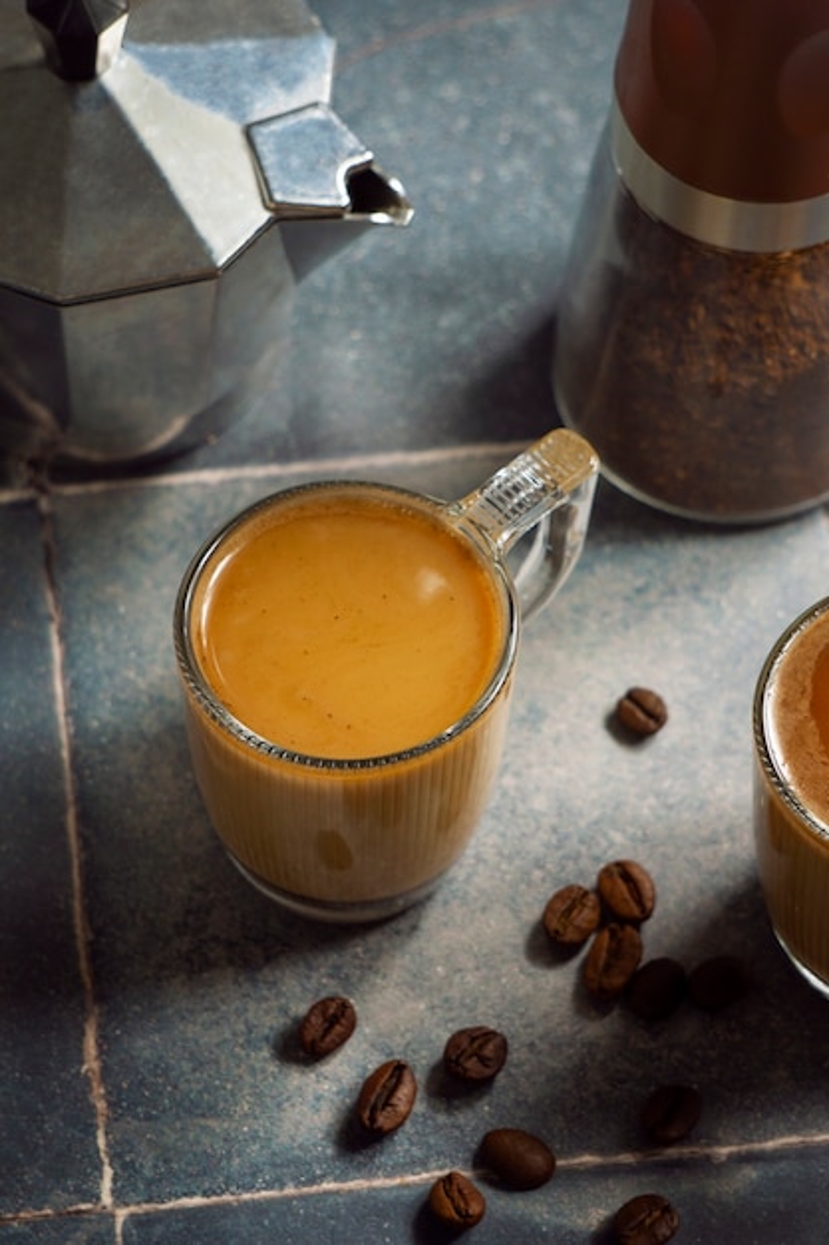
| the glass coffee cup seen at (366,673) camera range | 0.458 m. |
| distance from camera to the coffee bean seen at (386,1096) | 0.464 m. |
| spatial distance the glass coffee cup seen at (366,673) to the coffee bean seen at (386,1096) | 0.067 m. |
